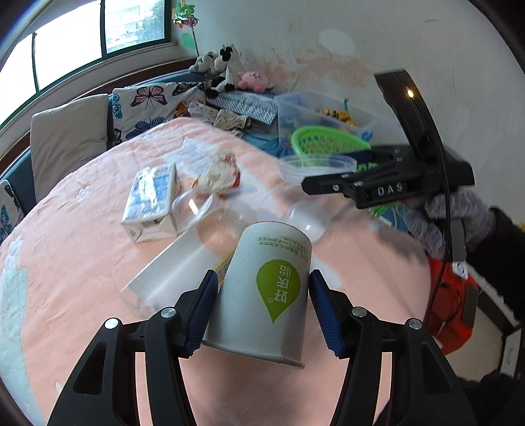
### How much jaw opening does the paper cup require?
~0.046 m.

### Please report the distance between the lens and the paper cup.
~0.095 m.

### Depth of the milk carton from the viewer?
~0.213 m.

